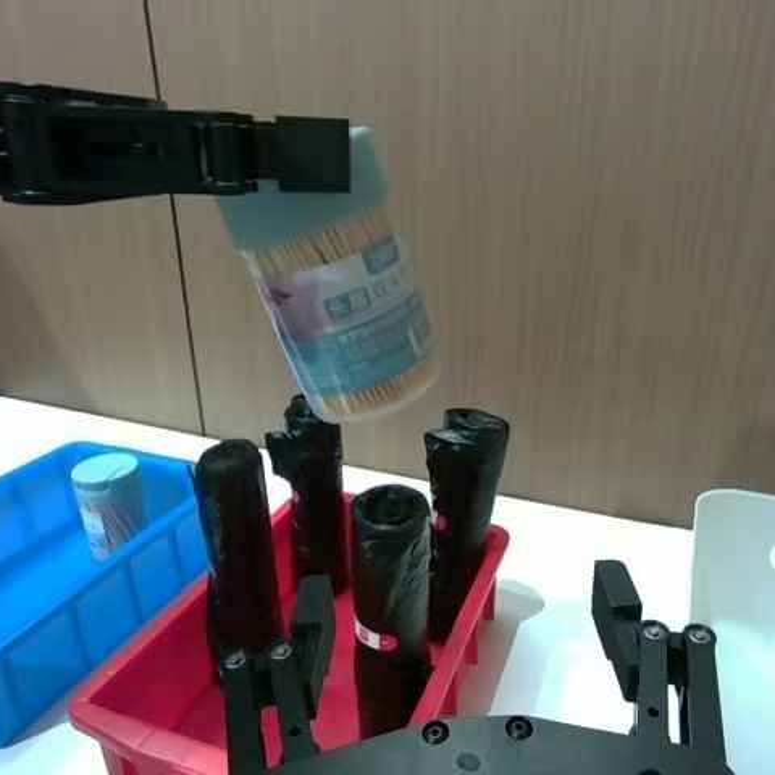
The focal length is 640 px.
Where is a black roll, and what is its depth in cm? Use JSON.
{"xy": [389, 515], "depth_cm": 32.9}
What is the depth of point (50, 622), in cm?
38.5
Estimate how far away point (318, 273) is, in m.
0.177
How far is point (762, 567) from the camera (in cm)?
45.8
